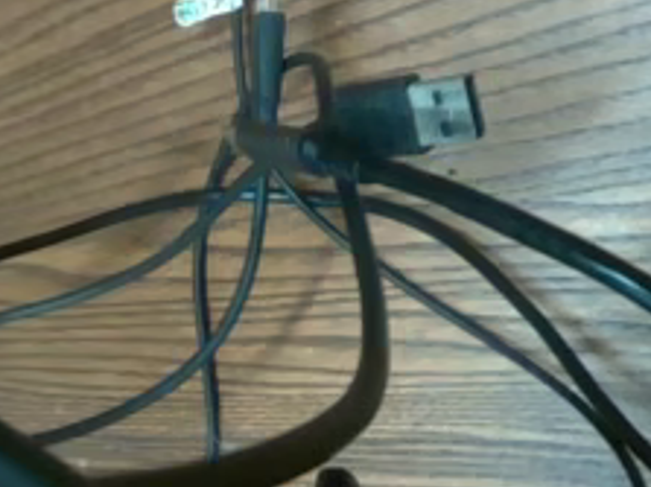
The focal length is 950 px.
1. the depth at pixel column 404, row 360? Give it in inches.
It's about 12 in away.
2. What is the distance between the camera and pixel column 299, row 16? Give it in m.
I'd estimate 0.32 m.
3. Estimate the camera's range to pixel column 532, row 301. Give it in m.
I'd estimate 0.29 m.
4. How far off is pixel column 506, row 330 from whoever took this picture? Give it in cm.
It's about 30 cm away.
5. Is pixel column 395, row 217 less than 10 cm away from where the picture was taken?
no
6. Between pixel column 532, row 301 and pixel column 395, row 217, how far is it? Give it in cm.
They're about 5 cm apart.
